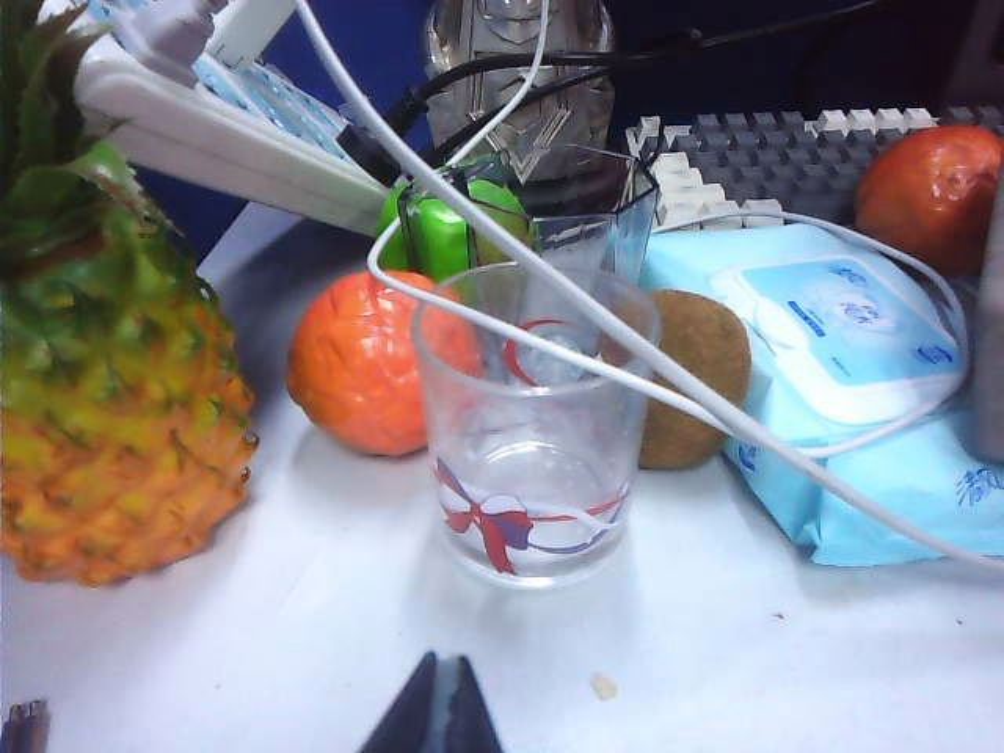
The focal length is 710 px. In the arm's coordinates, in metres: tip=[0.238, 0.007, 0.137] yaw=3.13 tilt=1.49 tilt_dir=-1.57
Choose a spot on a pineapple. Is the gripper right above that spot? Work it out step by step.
Pineapple: pixel (110, 347)
Where the gripper would land: below the picture
Error right in the picture ≈ -0.110 m
Error up in the picture ≈ 0.117 m
Picture right, in the arm's axes = (cos(yaw), sin(yaw)) = (cos(3.13), sin(3.13)) = (-1.000, 0.012)
Picture up, in the arm's axes = (-sin(yaw), cos(yaw)) = (-0.012, -1.000)
Move = error right * picture right + error up * picture up = -0.110 * (-1.000, 0.012) + 0.117 * (-0.012, -1.000) = (0.109, -0.118) m
Goal = tip + move = (0.238, 0.007) + (0.109, -0.118) = (0.347, -0.111) m
Length of the move = sqrt(0.109^2 + (-0.118)^2) = 0.161 m
Lined up (within 0.02 m)? 0.161 >= 0.02, so no
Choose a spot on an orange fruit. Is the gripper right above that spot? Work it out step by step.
Orange fruit: pixel (358, 361)
Where the gripper would land: below the picture
Error right in the picture ≈ -0.054 m
Error up in the picture ≈ 0.163 m
Picture right, in the arm's axes = (cos(yaw), sin(yaw)) = (cos(3.13), sin(3.13)) = (-1.000, 0.012)
Picture up, in the arm's axes = (-sin(yaw), cos(yaw)) = (-0.012, -1.000)
Move = error right * picture right + error up * picture up = -0.054 * (-1.000, 0.012) + 0.163 * (-0.012, -1.000) = (0.052, -0.164) m
Goal = tip + move = (0.238, 0.007) + (0.052, -0.164) = (0.290, -0.157) m
Length of the move = sqrt(0.052^2 + (-0.164)^2) = 0.172 m
Lined up (within 0.02 m)? 0.172 >= 0.02, so no
